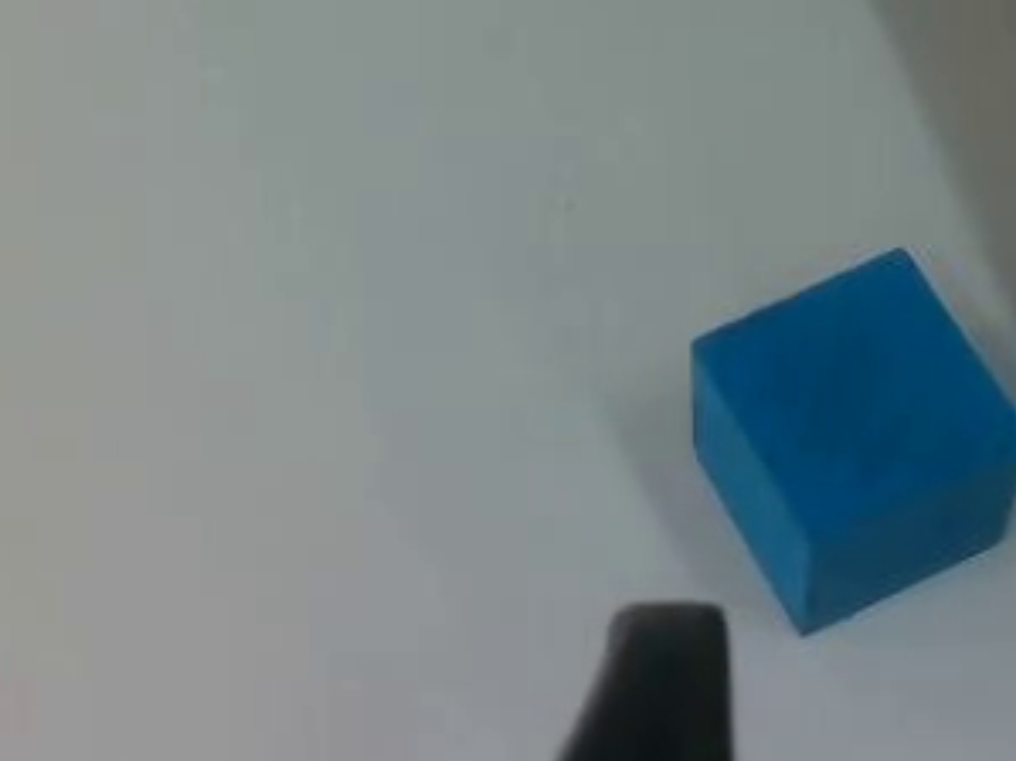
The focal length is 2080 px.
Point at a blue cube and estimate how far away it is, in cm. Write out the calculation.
Position in the image: (857, 433)
Endpoints: (791, 300), (929, 577)
Span in pixels = sqrt((929 - 791)**2 + (577 - 300)**2) = 309 px
Real span ~ 6.5 cm
Depth = focal length * real span / span in pixels = 2080 * 6.5 / 309 = 43.8 cm
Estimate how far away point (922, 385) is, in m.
0.405
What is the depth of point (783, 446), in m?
0.399
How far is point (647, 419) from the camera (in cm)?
45.9
